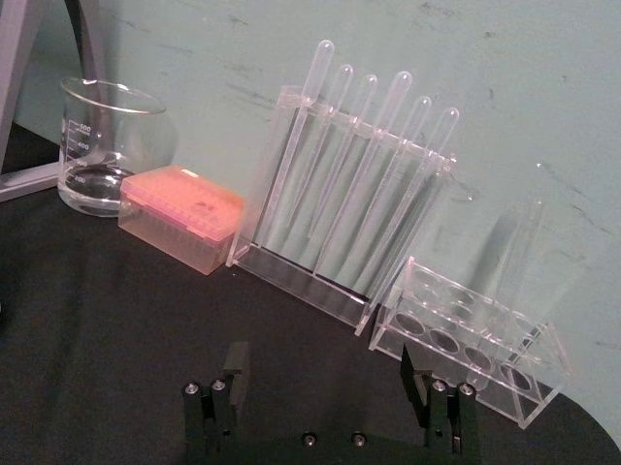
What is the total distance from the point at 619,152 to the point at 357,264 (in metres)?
0.253

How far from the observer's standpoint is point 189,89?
1.364 ft

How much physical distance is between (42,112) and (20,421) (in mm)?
421

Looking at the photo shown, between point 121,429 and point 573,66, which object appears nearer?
point 121,429

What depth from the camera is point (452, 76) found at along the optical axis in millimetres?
334

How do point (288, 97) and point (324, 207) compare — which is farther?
point (324, 207)

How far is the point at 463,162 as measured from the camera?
357 millimetres

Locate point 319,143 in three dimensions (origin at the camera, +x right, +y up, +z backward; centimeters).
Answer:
(1.2, 9.0, -38.6)

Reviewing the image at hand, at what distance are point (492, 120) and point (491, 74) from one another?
0.039 m

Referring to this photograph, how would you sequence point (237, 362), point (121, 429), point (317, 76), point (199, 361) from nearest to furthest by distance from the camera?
point (237, 362) < point (121, 429) < point (199, 361) < point (317, 76)

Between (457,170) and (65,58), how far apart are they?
46.3 cm

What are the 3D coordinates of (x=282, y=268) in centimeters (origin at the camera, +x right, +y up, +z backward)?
(-2.8, -4.0, -42.2)

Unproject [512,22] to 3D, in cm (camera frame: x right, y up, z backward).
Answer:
(16.7, 17.1, -30.8)

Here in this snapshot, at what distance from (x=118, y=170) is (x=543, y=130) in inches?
15.56

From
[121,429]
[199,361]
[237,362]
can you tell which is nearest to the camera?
[237,362]

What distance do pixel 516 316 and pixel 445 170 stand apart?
0.178 m

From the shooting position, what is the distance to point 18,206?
1.181ft

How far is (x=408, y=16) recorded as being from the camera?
32.9 cm

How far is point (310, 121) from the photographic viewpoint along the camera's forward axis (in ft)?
1.255

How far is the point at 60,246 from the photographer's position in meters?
0.336

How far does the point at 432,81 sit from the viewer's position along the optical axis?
1.118 feet

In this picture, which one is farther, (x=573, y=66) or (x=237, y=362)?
(x=573, y=66)

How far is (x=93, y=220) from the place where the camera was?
38.2 cm
